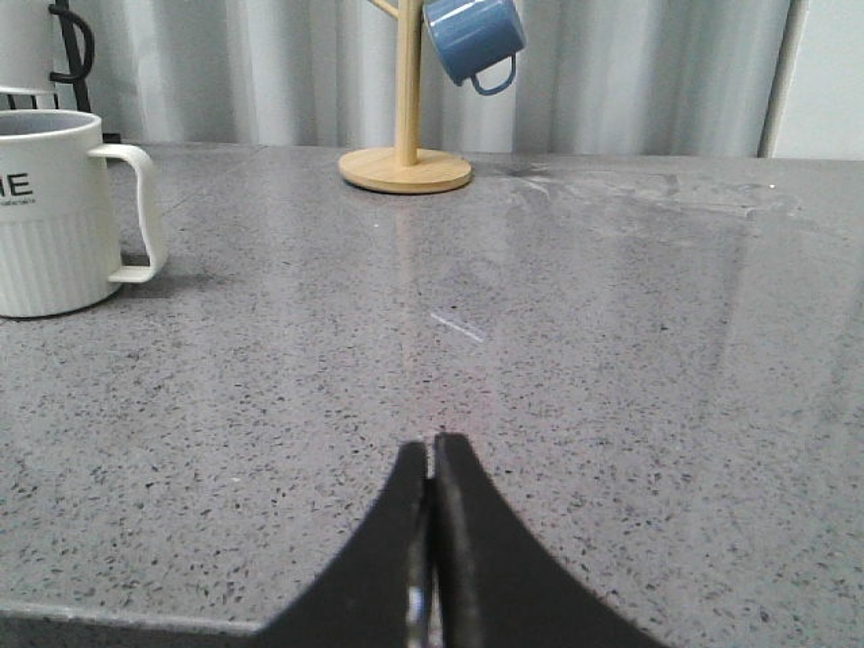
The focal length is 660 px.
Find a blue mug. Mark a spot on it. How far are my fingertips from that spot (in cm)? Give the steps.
Where the fingertips would meet: pixel (444, 490), depth ≈ 11.7 cm
Blue mug: pixel (475, 34), depth ≈ 53.3 cm
Ahead = object depth - fingertip depth = 53.3 - 11.7 = 41.6 cm
Right of the fingertips ≈ 3.5 cm
Down from the fingertips ≈ -25.1 cm
Distance = √(ahead² + right² + down²) = √(41.6² + 3.5² + (-25.1)²) = 48.7 cm
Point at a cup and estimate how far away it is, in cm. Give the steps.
Position in the image: (61, 266)
Edge pixels: (83, 114), (83, 305)
Apparent span = 305 - 114 = 191 px
Physical span ≈ 10.6 cm
Depth = focal length × physical span / apparent span = 660 × 10.6 / 191 = 36.6 cm
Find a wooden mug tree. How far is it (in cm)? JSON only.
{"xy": [402, 168], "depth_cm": 61.7}
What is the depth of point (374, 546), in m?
0.080
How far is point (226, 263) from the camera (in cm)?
42.8
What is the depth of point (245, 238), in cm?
47.4
